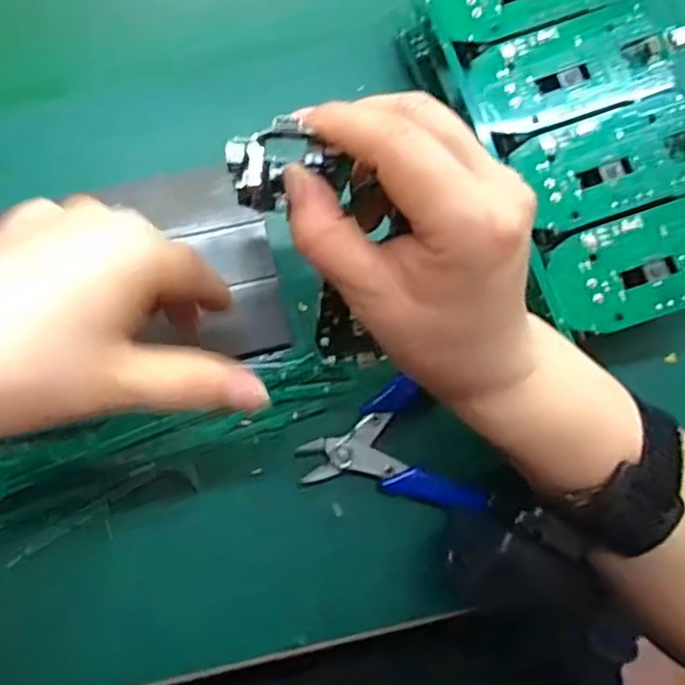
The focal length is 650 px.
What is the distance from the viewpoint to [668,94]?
303 mm

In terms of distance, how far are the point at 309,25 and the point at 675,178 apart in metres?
0.21

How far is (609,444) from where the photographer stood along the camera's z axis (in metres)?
0.27

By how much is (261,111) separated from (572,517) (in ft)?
0.91

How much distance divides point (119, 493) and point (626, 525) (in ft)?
0.73

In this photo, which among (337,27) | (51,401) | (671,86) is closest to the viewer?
(51,401)

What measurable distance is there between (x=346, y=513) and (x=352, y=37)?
26.0 centimetres

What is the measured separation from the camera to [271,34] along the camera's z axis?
0.37 metres

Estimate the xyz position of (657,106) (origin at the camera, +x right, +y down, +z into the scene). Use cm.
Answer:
(14.3, -11.0, 30.4)

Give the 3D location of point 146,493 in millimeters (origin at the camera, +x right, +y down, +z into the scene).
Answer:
(-98, 72, 320)

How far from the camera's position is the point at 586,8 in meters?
0.30

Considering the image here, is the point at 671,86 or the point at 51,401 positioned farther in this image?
the point at 671,86

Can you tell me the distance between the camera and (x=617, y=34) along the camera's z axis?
305 mm

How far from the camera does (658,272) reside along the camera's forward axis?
0.992 ft

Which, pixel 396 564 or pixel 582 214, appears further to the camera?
pixel 396 564

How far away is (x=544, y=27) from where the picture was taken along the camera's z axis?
1.001 ft

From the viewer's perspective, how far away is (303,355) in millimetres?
329

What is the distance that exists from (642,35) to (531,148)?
7.4cm

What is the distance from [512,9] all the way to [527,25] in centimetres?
1.0

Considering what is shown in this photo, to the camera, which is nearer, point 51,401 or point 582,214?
point 51,401

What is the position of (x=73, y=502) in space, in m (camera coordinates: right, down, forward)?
(-0.133, 0.076, 0.315)

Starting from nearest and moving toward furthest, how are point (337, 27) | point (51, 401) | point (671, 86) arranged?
point (51, 401)
point (671, 86)
point (337, 27)

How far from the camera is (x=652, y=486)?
271mm
